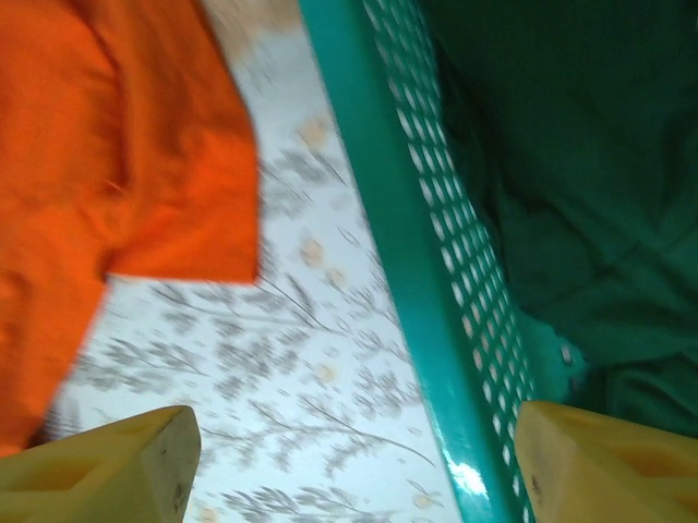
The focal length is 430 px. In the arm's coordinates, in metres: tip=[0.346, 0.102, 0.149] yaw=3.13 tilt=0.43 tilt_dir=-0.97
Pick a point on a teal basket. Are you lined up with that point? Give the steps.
Teal basket: pixel (483, 356)
Going straight down, the gripper lands at: (420, 308)
Error right in the image ≈ 0.029 m
Error up in the image ≈ 0.001 m
Image right, in the arm's axes = (cos(yaw), sin(yaw)) = (cos(3.13), sin(3.13)) = (-1.000, 0.012)
Image up, in the arm's axes = (-sin(yaw), cos(yaw)) = (-0.012, -1.000)
Move = error right * image right + error up * image up = 0.029 * (-1.000, 0.012) + 0.001 * (-0.012, -1.000) = (-0.029, -0.001) m
New position = tip + move = (0.346, 0.102) + (-0.029, -0.001) = (0.317, 0.101) m
Distance to move = sqrt((-0.029)^2 + (-0.001)^2) = 0.029 m
Lined up (within 0.02 m)? 0.029 >= 0.02, so no
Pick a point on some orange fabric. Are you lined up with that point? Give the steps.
Orange fabric: pixel (129, 158)
Going straight down, the gripper lands at: (420, 308)
Error right in the image ≈ -0.141 m
Error up in the image ≈ 0.078 m
Image right, in the arm's axes = (cos(yaw), sin(yaw)) = (cos(3.13), sin(3.13)) = (-1.000, 0.012)
Image up, in the arm's axes = (-sin(yaw), cos(yaw)) = (-0.012, -1.000)
Move = error right * image right + error up * image up = -0.141 * (-1.000, 0.012) + 0.078 * (-0.012, -1.000) = (0.140, -0.080) m
New position = tip + move = (0.346, 0.102) + (0.140, -0.080) = (0.486, 0.022) m
Distance to move = sqrt(0.140^2 + (-0.080)^2) = 0.161 m
Lined up (within 0.02 m)? 0.161 >= 0.02, so no
